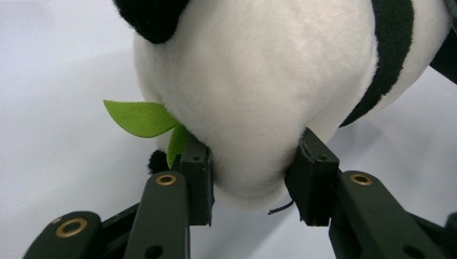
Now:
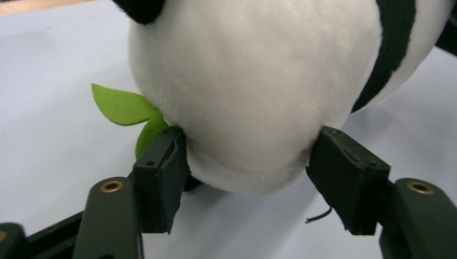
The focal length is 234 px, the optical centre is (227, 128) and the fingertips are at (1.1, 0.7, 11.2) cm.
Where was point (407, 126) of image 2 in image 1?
[393, 144]
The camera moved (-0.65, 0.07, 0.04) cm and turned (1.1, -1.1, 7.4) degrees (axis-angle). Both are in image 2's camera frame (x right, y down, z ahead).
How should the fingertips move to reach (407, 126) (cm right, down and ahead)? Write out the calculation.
In image 1: (393, 144)
Lens distortion: small
Corrected for the turn = (393, 144) rotated by (-1.1, 1.1, -7.4) degrees = (401, 127)
Parallax in x = 401 - 407 = -6 px, too small to triangulate
Depth: about 24.3 cm
Right of the camera: about 19.0 cm
Down from the camera: about -0.2 cm
From the fingertips = (right, down, depth) - fingertips = (19.0, -0.2, 24.3) - (1.1, 0.7, 11.2) = (17.9, -0.9, 13.1) cm
Between the fingers? no
